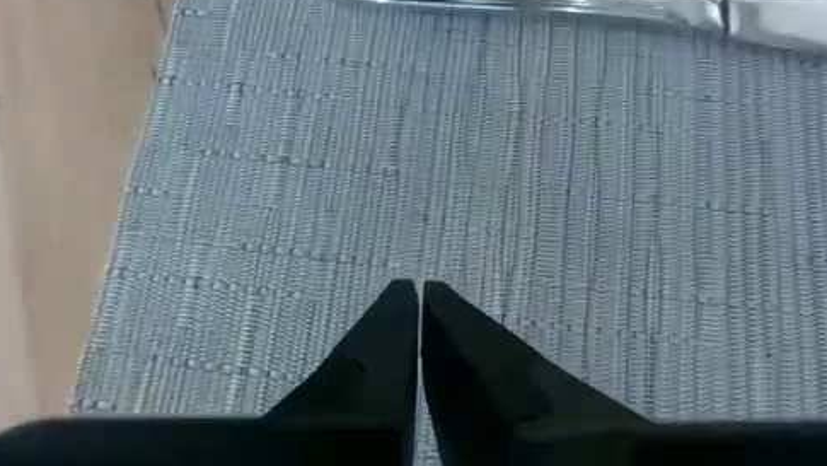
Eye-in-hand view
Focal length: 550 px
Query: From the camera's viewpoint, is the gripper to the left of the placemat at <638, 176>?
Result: Yes
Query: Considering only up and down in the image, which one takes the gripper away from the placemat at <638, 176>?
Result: Down
